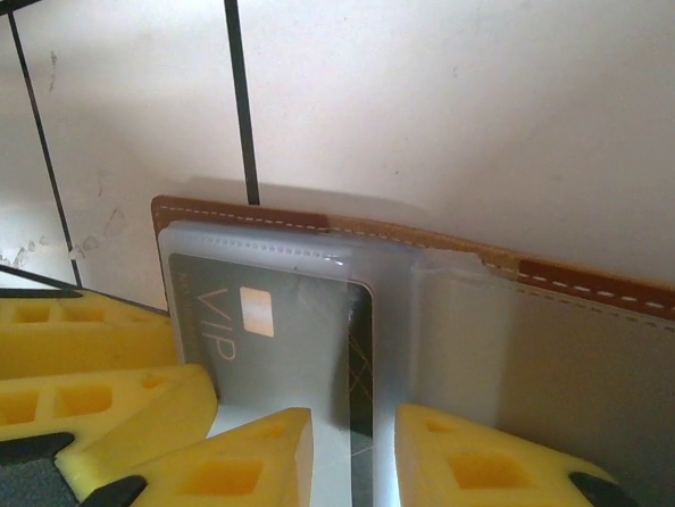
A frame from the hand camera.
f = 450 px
**Question:** Along the viewing direction, how far away is the dark card at [266, 316] in mm?
**Answer:** The camera is 99 millimetres from the dark card at [266, 316].

**Question:** Estimate the distance from the camera to the point at [543, 359]. (in mm)
**Answer:** The depth is 80 millimetres.

**Question:** At what distance from the camera does the point at [472, 99] appear in mm?
**Answer:** It's 77 millimetres away.

**Question:** Is it the case that the point at [543, 240] lies farther from the camera than the point at [71, 342]?
**Answer:** no

**Question:** Compute the depth of the point at [7, 474] in camera coordinates. (in mm)
**Answer:** Looks like 73 millimetres.

**Question:** camera to the point at [183, 437] distance pls
(in mm)
**Answer:** Somewhere near 102 millimetres.

**Question:** What's the camera depth reading for the point at [556, 202] in mm?
**Answer:** About 74 millimetres from the camera.

**Question:** Quick check: how far is the dark card at [266, 316] from the point at [543, 240] in mm?
**Answer:** Around 58 millimetres, point to point.

